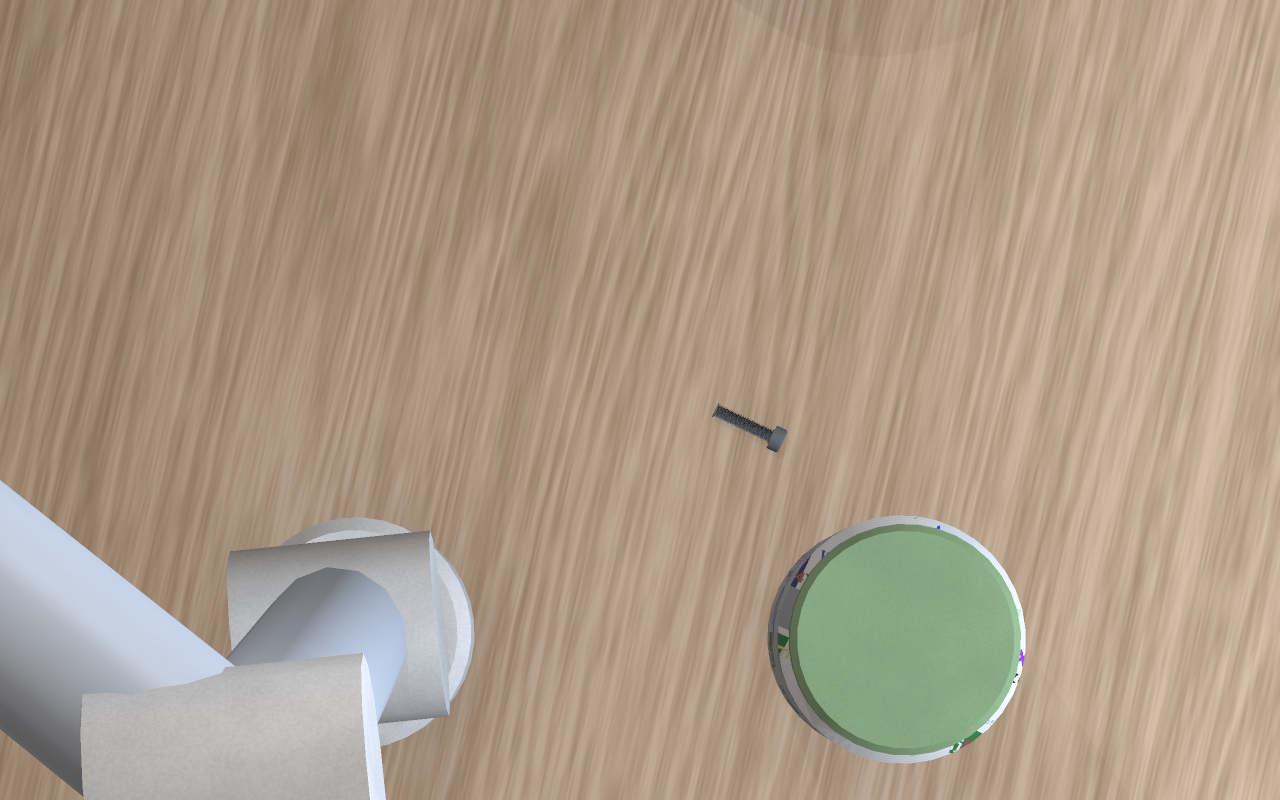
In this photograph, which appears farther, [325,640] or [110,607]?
[325,640]

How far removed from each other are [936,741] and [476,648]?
0.654 feet

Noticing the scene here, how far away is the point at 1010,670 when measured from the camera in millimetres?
1286

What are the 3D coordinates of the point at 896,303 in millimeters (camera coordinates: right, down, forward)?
(80, -30, 1436)

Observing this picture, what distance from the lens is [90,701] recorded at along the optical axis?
3.125 feet

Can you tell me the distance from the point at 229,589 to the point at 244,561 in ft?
0.041

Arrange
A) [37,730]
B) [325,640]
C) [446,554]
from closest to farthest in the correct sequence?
[37,730]
[325,640]
[446,554]

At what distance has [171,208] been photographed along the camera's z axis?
56.62 inches

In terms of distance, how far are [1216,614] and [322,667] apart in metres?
0.534

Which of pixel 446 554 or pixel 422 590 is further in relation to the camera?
pixel 446 554

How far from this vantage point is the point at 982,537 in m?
1.433

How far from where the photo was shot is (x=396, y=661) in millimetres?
1244

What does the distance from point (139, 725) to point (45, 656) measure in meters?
0.029

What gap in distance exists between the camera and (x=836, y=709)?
50.60 inches

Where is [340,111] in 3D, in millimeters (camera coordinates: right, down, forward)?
(-94, -90, 1439)

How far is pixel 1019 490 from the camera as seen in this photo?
4.702ft

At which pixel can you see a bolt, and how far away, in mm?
(750, 426), 1429 mm

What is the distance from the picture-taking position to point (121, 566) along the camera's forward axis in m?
1.433
